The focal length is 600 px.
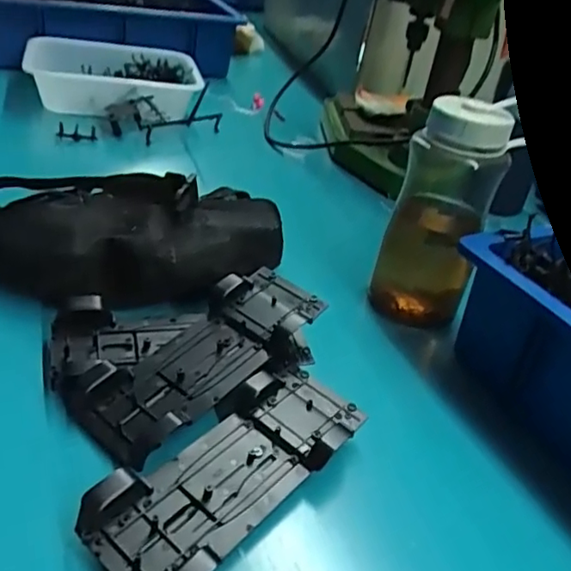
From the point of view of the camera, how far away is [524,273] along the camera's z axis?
466 millimetres

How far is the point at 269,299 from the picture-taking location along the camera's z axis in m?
0.49

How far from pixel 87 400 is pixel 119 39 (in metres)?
0.81

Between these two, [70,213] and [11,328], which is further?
[70,213]

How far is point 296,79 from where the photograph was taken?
3.241ft

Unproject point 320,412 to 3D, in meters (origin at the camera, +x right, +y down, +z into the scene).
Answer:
(0.025, 0.091, 0.429)

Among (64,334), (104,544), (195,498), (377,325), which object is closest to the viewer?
(104,544)

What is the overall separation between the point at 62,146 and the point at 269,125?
0.34 m

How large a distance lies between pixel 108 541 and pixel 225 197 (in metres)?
0.36

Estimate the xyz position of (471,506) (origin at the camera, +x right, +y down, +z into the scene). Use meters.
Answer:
(0.136, 0.161, 0.438)

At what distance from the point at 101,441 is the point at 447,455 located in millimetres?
267

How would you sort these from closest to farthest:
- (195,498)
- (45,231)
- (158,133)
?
1. (195,498)
2. (45,231)
3. (158,133)

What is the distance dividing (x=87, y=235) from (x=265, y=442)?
236 mm

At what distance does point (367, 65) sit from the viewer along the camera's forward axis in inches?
43.40

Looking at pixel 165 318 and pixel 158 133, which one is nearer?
pixel 165 318

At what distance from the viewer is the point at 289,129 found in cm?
103.0

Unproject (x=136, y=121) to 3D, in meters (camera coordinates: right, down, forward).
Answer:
(-0.213, -0.234, 0.855)

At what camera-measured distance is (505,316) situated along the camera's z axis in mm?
479

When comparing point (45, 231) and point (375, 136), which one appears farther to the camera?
point (375, 136)

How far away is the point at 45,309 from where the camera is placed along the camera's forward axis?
48.8 cm

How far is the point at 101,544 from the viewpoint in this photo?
0.33 meters

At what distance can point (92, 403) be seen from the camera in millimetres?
409

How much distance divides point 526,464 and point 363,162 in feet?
1.78
